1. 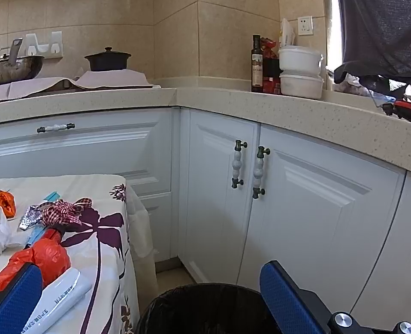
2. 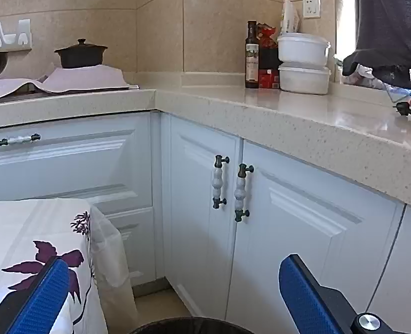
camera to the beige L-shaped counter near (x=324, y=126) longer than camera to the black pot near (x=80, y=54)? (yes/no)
No
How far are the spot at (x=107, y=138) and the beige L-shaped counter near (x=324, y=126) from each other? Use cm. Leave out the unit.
64.8
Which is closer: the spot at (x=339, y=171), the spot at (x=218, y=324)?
spot at (x=339, y=171)
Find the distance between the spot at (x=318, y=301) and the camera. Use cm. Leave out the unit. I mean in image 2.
9.0
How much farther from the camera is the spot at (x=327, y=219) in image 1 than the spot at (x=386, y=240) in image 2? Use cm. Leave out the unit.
9.7
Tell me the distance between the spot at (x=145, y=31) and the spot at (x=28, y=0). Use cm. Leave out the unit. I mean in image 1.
65.5
